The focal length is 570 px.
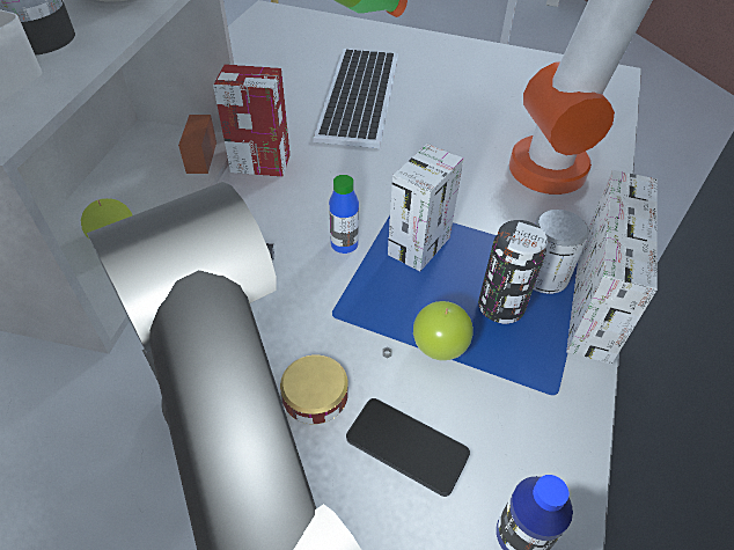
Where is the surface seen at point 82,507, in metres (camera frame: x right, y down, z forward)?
(-0.320, 0.262, 0.644)

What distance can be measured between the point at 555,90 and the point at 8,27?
755 millimetres

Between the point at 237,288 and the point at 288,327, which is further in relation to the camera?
the point at 288,327

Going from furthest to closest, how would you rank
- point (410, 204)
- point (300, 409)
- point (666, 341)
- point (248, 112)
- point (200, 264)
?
point (666, 341), point (248, 112), point (410, 204), point (300, 409), point (200, 264)

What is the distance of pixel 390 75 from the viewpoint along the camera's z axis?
4.124ft

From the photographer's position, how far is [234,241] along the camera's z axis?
408 mm

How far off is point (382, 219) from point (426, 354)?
0.295 metres

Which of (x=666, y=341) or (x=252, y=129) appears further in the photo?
(x=666, y=341)

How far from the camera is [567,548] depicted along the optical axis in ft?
2.046

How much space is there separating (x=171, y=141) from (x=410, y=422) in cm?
71.1

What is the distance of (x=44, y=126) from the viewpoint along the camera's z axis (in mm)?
589

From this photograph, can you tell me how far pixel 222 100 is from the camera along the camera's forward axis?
0.933 metres

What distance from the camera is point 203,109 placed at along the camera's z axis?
42.37 inches

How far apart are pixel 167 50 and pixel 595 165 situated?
2.641 feet

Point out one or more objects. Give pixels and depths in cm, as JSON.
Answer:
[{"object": "bottle", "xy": [535, 515], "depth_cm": 54.5}, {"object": "can", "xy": [559, 249], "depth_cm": 78.8}]

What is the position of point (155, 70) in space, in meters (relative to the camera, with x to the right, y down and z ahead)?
(-0.382, -0.371, 1.036)

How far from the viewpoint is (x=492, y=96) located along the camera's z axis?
4.046ft

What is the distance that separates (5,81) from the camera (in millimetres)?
615
